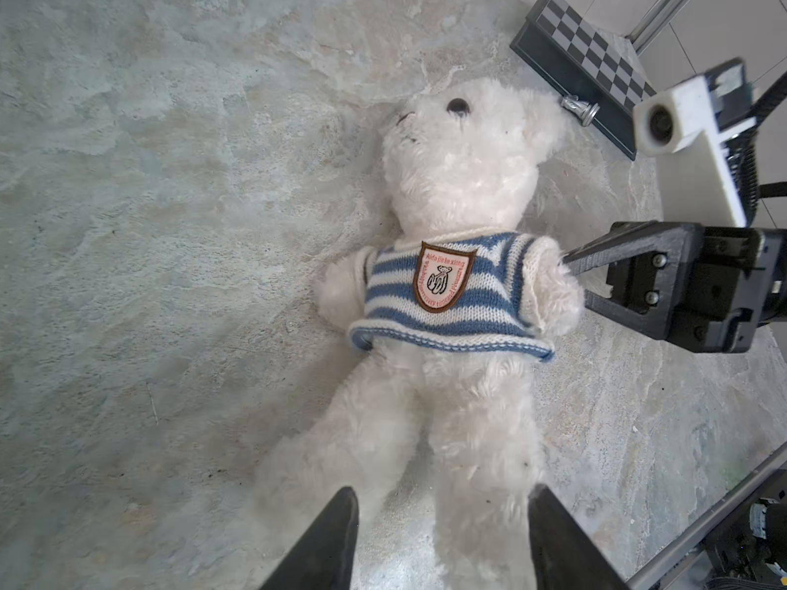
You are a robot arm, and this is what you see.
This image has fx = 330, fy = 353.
the striped shirt near x=497, y=311 alignment move from the gripper's centerline: right: 0.03 metres, up: 0.01 metres
end effector approach offset of the striped shirt near x=497, y=311: 0.10 metres
claw alignment to the teddy bear near x=462, y=168: right: 0.02 metres, up: 0.07 metres
pre-approach TCP alignment for the shield badge near x=442, y=276: right: 0.00 metres, up: 0.02 metres
the teddy bear near x=462, y=168 camera depth: 0.22 metres
range to the shield badge near x=442, y=276: 0.19 metres
